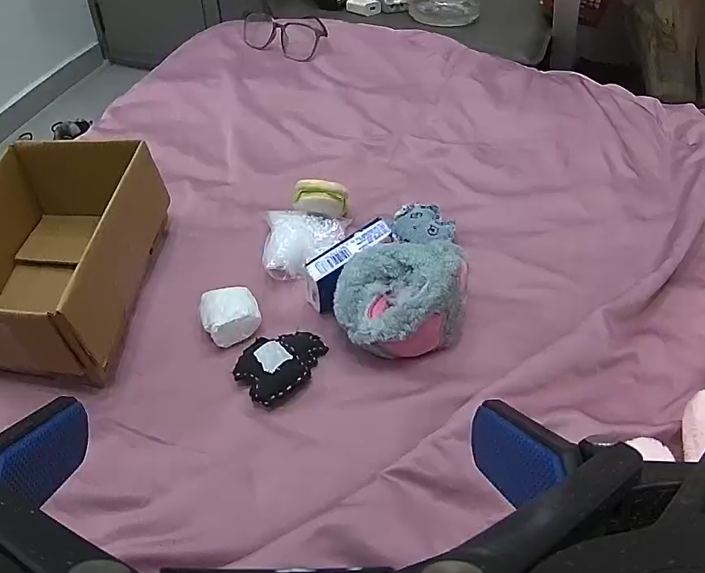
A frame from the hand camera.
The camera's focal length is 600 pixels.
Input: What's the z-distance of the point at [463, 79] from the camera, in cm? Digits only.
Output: 69.5
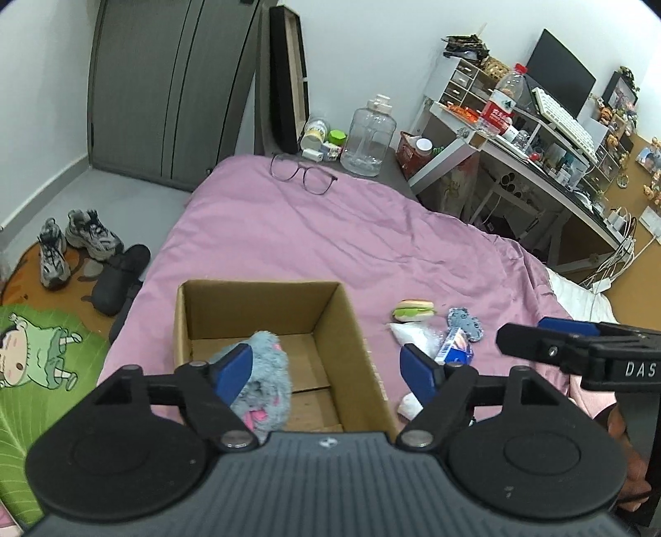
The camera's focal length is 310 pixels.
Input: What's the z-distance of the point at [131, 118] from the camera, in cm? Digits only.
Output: 101.0
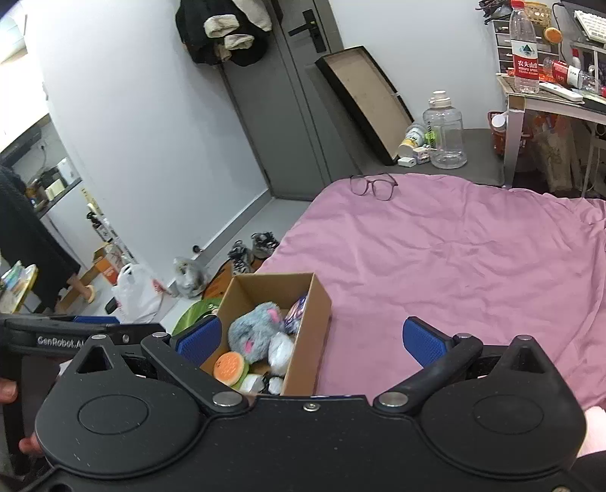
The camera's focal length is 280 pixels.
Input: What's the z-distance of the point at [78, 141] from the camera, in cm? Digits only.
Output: 87.5
